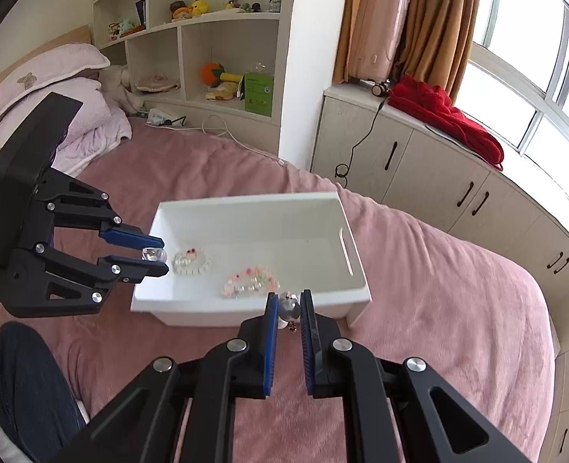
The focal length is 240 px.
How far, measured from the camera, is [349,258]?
1.078 feet

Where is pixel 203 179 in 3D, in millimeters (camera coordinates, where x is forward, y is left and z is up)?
(517, 183, 117)

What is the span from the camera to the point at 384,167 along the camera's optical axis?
0.875 m

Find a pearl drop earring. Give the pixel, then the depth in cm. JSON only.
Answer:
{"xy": [288, 306], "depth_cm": 12.0}

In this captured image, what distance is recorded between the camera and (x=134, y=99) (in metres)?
0.730

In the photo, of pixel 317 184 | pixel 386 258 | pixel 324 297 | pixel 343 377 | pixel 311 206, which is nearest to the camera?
pixel 343 377

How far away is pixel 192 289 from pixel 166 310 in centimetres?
12.7

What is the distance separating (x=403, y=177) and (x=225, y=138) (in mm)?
680

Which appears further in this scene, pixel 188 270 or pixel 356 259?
pixel 188 270

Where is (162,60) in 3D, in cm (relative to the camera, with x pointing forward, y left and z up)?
(73.8, 52.5, 73.5)

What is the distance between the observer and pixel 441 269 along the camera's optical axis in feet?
1.266

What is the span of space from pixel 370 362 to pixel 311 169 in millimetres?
1058

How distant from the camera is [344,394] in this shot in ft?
0.207

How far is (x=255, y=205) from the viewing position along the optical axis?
1.176 feet

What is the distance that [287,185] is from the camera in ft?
1.686

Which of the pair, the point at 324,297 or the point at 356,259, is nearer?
the point at 324,297

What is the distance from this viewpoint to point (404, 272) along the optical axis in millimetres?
382

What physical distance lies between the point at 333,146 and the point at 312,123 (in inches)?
5.92
